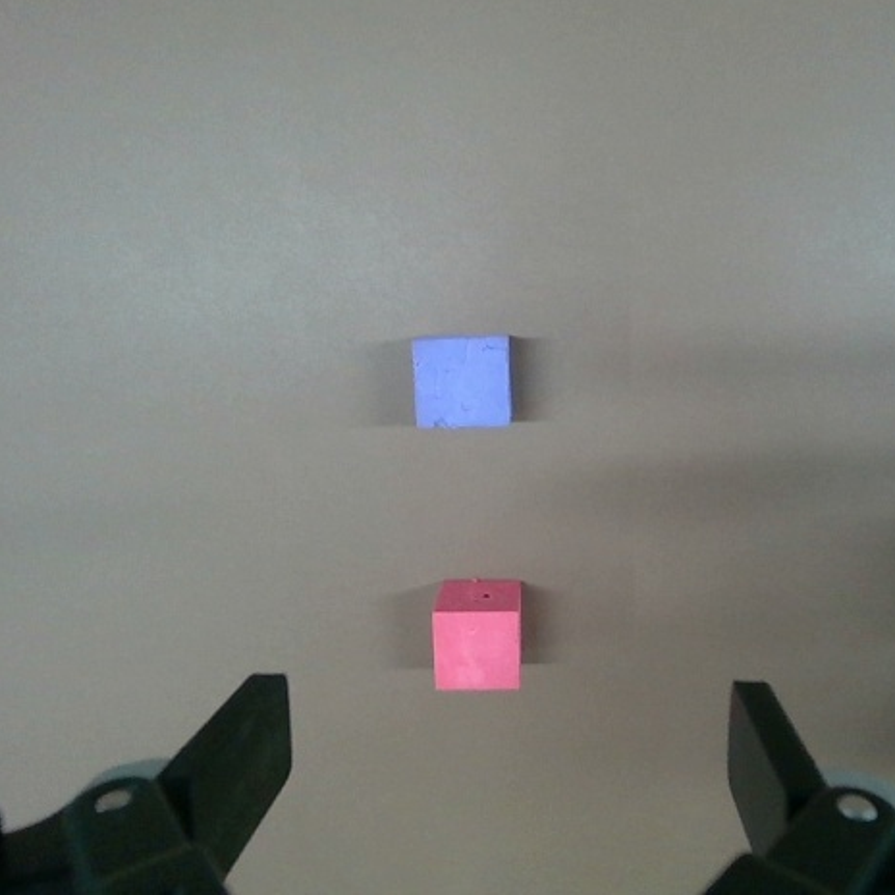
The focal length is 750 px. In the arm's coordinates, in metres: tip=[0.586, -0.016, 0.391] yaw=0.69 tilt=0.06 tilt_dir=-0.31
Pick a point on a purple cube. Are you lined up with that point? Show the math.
Purple cube: at (463, 384)
Spot straight below the gripper: (528, 452)
Offset right in the image ≈ -0.040 m
Offset up in the image ≈ 0.055 m
Image right, in the arm's axes = (cos(yaw), sin(yaw)) = (cos(0.69), sin(0.69)) = (0.771, 0.637)
Image up, in the arm's axes = (-sin(yaw), cos(yaw)) = (-0.637, 0.771)
Move = offset right × image right + offset up × image up = -0.040 × (0.771, 0.637) + 0.055 × (-0.637, 0.771) = (-0.066, 0.017) m
New position = tip + move = (0.586, -0.016) + (-0.066, 0.017) = (0.520, 0.001) m
Length of the move = √((-0.066)² + 0.017²) = 0.068 m
Lined up (within 0.02 m)? 0.068 ≥ 0.02, so no
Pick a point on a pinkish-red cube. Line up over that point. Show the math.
Pinkish-red cube: at (477, 620)
Spot straight below the gripper: (528, 452)
Offset right in the image ≈ -0.037 m
Offset up in the image ≈ -0.108 m
Image right, in the arm's axes = (cos(yaw), sin(yaw)) = (cos(0.69), sin(0.69)) = (0.771, 0.637)
Image up, in the arm's axes = (-sin(yaw), cos(yaw)) = (-0.637, 0.771)
Move = offset right × image right + offset up × image up = -0.037 × (0.771, 0.637) + (-0.108) × (-0.637, 0.771) = (0.040, -0.107) m
New position = tip + move = (0.586, -0.016) + (0.040, -0.107) = (0.626, -0.123) m
Length of the move = √(0.040² + (-0.107)²) = 0.114 m
Lined up already (within 0.02 m)? 0.114 ≥ 0.02, so no
